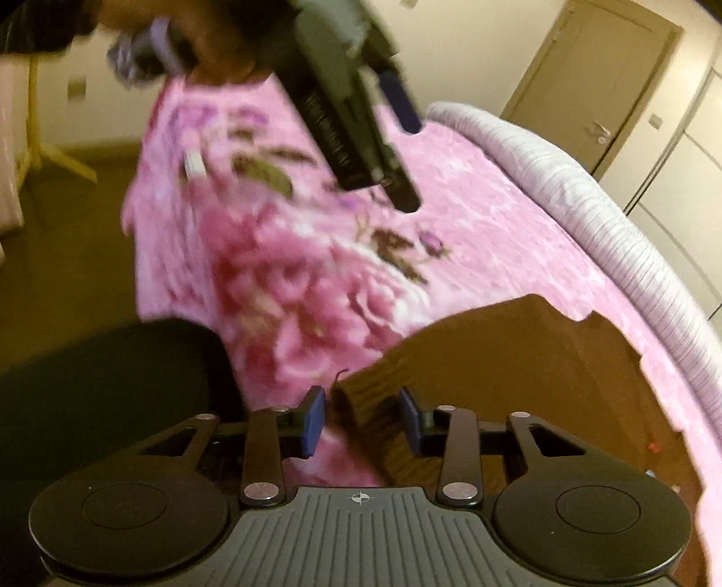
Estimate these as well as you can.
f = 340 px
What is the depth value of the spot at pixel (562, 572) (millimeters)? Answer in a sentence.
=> Its depth is about 30mm.
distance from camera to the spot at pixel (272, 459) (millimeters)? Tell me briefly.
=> Around 67mm.
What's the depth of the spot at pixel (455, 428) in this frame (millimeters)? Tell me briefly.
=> Roughly 83mm from the viewpoint.
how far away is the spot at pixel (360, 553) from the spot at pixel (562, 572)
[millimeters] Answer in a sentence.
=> It's about 31mm.
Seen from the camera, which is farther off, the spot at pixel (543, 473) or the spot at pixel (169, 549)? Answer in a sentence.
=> The spot at pixel (543, 473) lies farther out.
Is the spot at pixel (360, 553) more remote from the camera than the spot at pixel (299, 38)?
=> no
